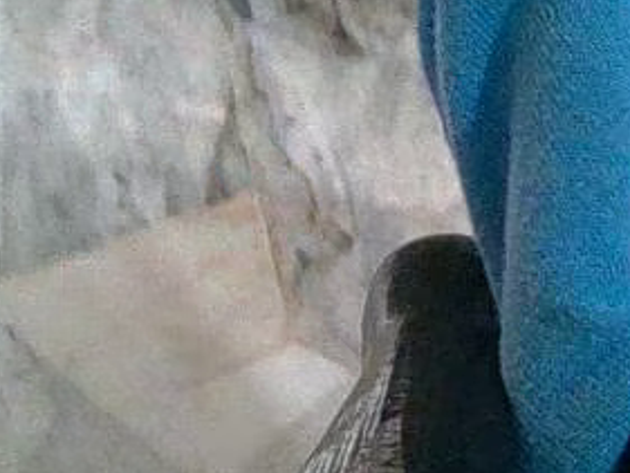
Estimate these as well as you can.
(1) Please identify which of the surface at 332,52 and the surface at 117,391 is nearest the camera.
[a] the surface at 332,52
[b] the surface at 117,391
Solution: b
(2) Out of the surface at 220,153 and the surface at 510,447, which one is the farther away?
[a] the surface at 220,153
[b] the surface at 510,447
Solution: a
(3) Distance from the surface at 117,391 to the surface at 227,28?
[a] 1.511 metres
[b] 0.262 metres
[c] 0.843 metres
[d] 0.470 metres
Solution: d
